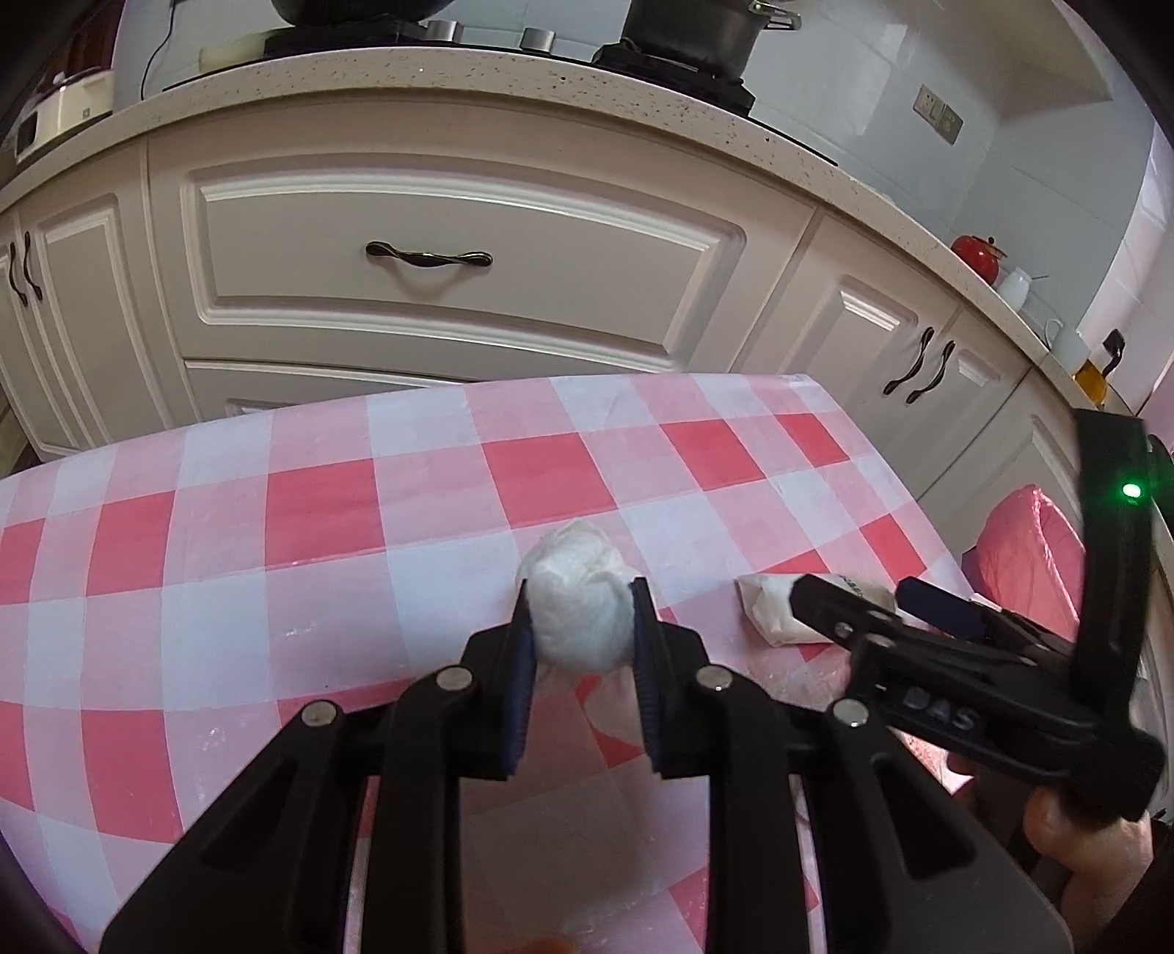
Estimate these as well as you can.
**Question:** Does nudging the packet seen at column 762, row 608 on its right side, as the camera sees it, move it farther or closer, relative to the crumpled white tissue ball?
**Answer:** Closer.

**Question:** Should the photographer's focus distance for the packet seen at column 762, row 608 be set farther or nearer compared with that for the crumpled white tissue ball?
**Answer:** Farther.

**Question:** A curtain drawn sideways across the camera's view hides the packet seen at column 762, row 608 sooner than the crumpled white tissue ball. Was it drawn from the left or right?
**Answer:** Right.

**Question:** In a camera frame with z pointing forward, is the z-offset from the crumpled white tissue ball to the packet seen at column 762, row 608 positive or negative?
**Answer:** Positive.

